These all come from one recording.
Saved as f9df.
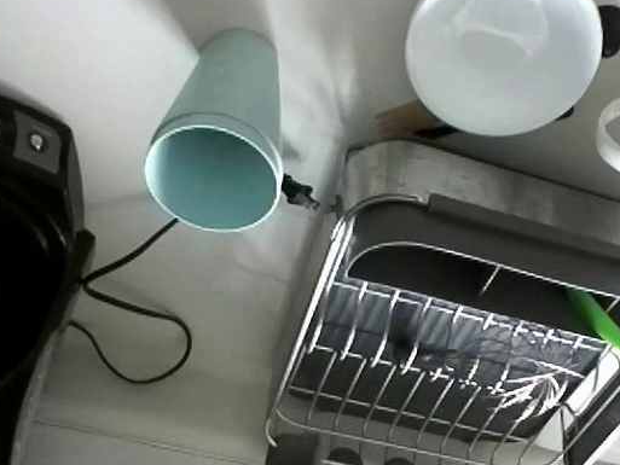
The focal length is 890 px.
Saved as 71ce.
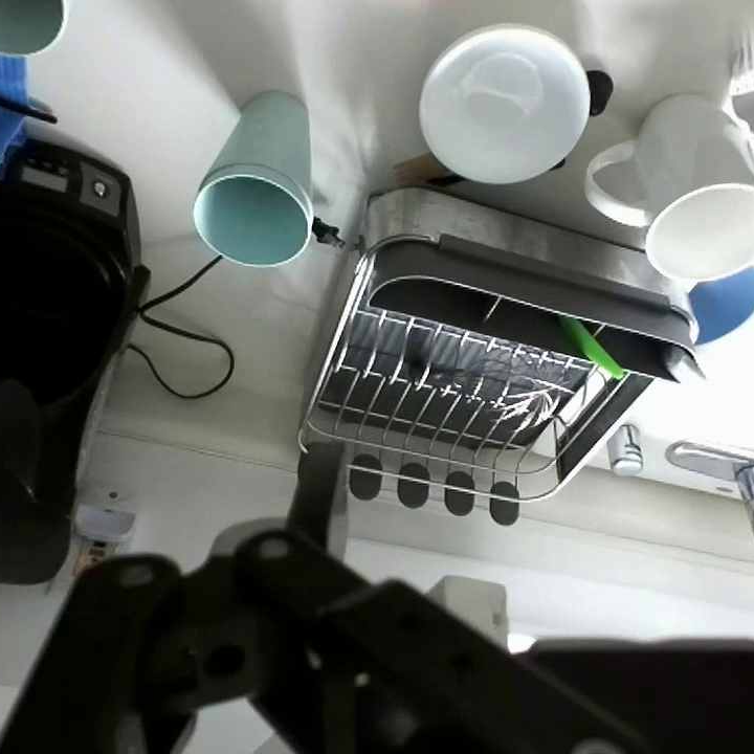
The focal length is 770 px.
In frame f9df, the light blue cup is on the left.
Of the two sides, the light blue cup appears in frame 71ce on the left.
